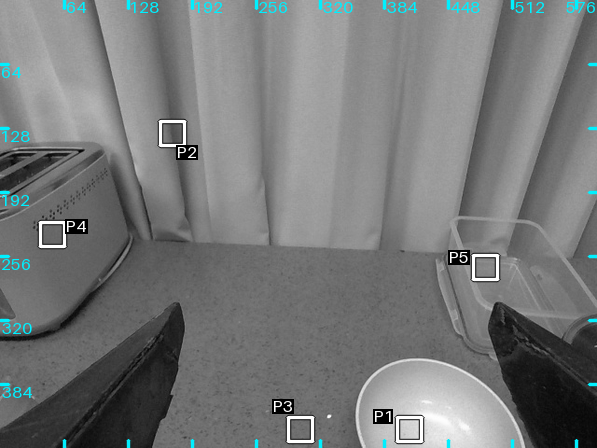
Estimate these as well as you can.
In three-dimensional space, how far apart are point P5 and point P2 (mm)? 537 mm
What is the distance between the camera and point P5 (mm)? 588 mm
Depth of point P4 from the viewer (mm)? 454 mm
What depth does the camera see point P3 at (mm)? 364 mm
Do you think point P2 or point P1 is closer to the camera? point P1
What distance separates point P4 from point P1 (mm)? 463 mm
